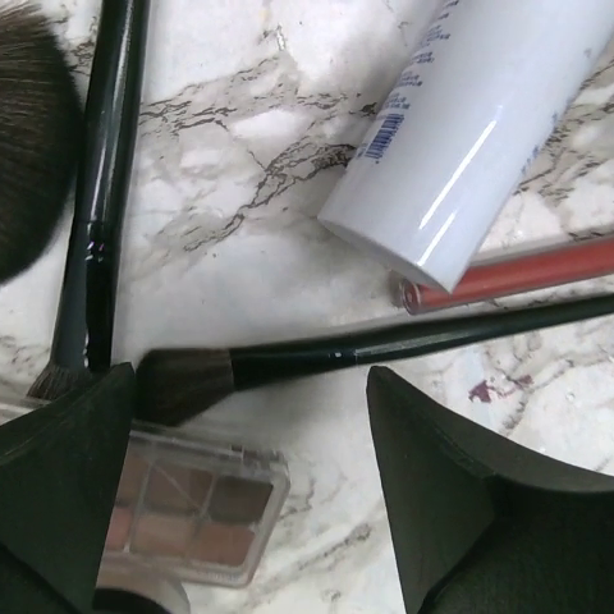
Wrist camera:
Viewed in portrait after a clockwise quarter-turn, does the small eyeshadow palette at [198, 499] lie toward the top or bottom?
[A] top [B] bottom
[A] top

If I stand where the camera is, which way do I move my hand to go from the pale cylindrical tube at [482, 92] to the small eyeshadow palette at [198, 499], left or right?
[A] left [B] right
[A] left

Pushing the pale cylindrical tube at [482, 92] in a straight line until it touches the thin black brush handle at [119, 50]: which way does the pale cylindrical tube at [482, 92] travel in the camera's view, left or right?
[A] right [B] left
[B] left

